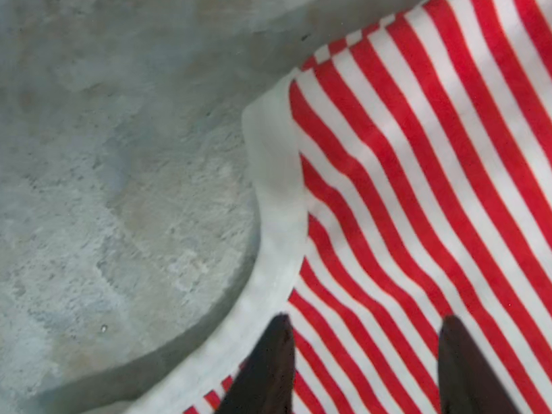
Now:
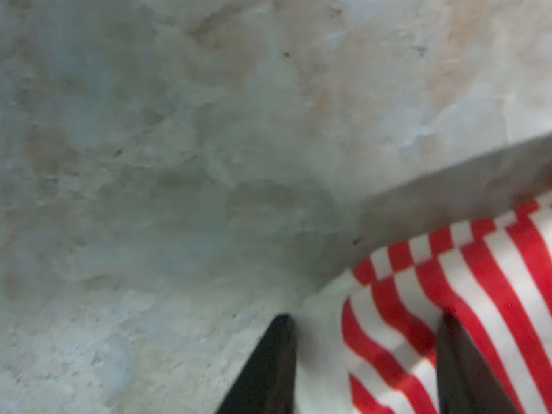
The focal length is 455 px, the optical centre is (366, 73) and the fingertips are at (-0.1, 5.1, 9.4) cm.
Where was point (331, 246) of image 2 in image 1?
[284, 43]
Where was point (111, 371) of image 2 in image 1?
[109, 174]
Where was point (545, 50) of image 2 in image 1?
out of view
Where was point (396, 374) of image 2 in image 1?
[340, 156]
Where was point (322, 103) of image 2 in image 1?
out of view
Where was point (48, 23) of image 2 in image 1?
out of view
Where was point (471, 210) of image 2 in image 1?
[397, 1]
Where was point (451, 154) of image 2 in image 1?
out of view
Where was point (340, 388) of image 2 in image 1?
[294, 164]
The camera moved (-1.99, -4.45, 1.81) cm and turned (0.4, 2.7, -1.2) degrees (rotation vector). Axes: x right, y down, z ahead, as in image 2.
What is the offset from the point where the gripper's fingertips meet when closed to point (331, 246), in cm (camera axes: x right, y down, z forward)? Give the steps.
In image 1: (284, 43)
Lens distortion: small
With the camera's turn undone = (284, 43) rotated by (-0.4, -2.7, 1.2) degrees = (262, 44)
Shift in y = 44 - 246 = -202 px
Pixels from centre = 44 - 73 = -29 px
Depth = (focal length * move down - pixels from centre * move ahead) / shift = (455 * (-4.45) - (-29) * 1.81) / (-202) = (-2024.75 - (-52.49)) / (-202) = -1972.26 / (-202) = 9.8 cm
Right of the camera ~ -0.7 cm
Down from the camera ~ 3.5 cm
From the fingertips = (right, down, depth) - fingertips = (-0.7, 3.5, 9.8) - (-0.1, 5.1, 9.4) = (-0.6, -1.6, 0.4) cm
If I closed now, would that point be between the fingertips? maybe
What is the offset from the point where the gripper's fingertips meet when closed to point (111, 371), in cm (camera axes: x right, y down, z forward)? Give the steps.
In image 1: (109, 174)
Lens distortion: small
With the camera's turn undone = (109, 174) rotated by (-0.4, -2.7, 1.2) degrees = (77, 174)
Shift in y = 174 - 371 = -197 px
Pixels from centre = 174 - 73 = 101 px
Depth = (focal length * move down - pixels from centre * move ahead) / shift = (455 * (-4.45) - 101 * 1.81) / (-197) = (-2024.75 - 182.81) / (-197) = -2207.56 / (-197) = 11.2 cm
Right of the camera ~ -6.3 cm
Down from the camera ~ 6.9 cm
From the fingertips = (right, down, depth) - fingertips = (-6.3, 6.9, 11.2) - (-0.1, 5.1, 9.4) = (-6.2, 1.8, 1.8) cm
If I closed now, would that point be between the fingertips? no
